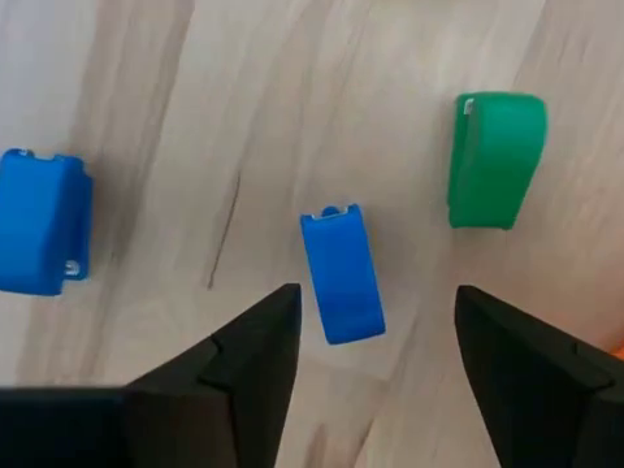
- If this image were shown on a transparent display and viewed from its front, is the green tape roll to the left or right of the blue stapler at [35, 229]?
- Right.
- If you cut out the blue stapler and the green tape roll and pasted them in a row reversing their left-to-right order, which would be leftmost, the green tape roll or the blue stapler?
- The green tape roll.
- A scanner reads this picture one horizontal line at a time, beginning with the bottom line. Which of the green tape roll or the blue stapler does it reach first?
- The blue stapler.
